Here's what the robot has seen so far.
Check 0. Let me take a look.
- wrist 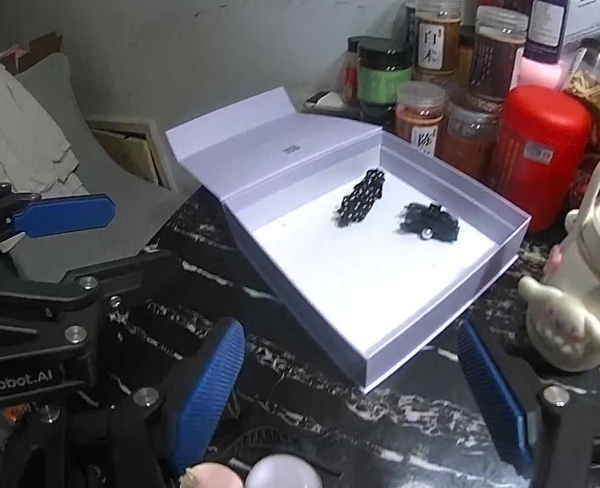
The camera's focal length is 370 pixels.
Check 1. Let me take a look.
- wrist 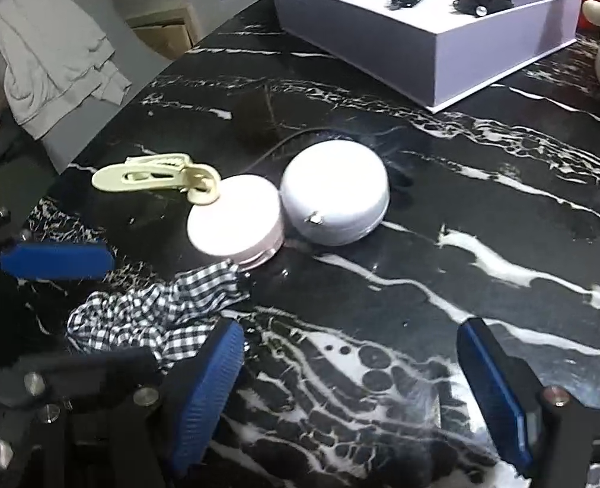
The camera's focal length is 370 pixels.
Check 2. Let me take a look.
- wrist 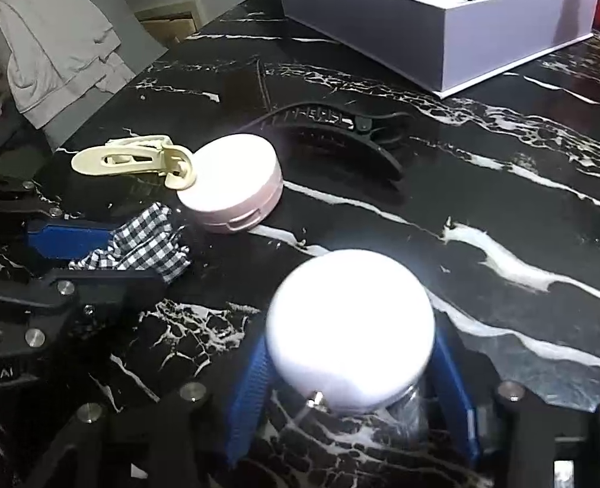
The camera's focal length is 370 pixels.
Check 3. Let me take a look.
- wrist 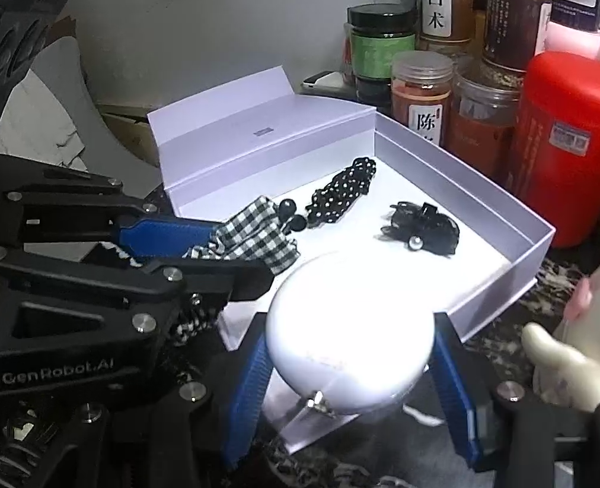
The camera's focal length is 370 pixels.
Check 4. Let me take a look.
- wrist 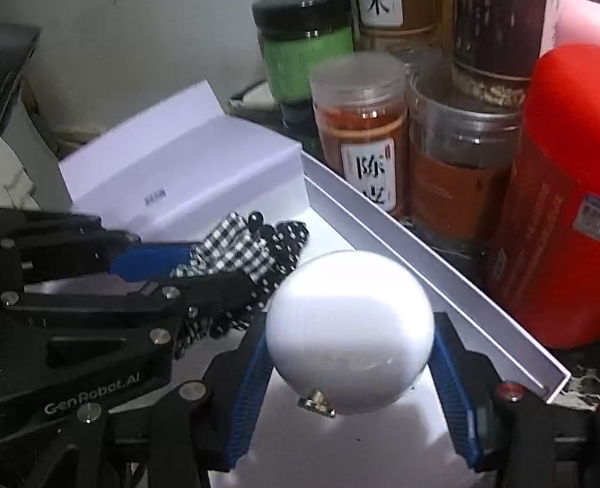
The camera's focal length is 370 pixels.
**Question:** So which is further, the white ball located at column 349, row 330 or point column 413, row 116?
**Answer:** point column 413, row 116

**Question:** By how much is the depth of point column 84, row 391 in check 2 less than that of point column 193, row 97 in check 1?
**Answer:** 15.9 cm

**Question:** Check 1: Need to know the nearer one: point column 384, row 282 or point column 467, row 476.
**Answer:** point column 467, row 476

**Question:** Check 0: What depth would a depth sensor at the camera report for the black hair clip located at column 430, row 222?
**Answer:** 36.5 cm

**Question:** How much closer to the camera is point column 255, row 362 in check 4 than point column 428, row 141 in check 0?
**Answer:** 31.4 cm

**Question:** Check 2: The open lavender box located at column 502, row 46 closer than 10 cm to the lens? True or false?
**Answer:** false

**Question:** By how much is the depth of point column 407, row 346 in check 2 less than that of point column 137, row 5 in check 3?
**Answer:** 57.3 cm

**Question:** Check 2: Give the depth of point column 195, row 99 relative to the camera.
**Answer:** 25.6 cm

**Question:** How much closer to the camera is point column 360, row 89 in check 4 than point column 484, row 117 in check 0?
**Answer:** 16.8 cm

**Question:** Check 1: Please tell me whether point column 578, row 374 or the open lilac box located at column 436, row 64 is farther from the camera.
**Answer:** the open lilac box located at column 436, row 64

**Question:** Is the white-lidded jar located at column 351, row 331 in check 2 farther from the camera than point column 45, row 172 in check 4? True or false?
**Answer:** false

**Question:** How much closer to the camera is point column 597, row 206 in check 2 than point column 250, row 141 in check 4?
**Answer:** 16.2 cm

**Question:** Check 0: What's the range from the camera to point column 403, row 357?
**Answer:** 28.7 cm

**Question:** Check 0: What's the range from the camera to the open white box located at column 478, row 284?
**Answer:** 29.9 cm

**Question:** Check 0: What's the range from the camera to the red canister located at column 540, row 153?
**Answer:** 29.3 cm

